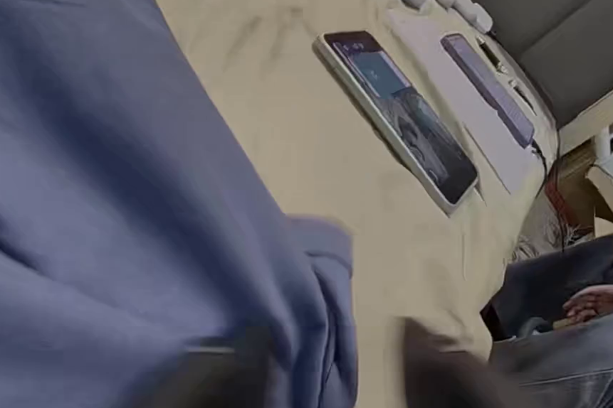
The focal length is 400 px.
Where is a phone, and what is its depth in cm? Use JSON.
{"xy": [419, 138], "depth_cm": 28.4}
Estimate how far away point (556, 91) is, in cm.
65.2
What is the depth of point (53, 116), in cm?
11.6
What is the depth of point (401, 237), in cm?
21.6
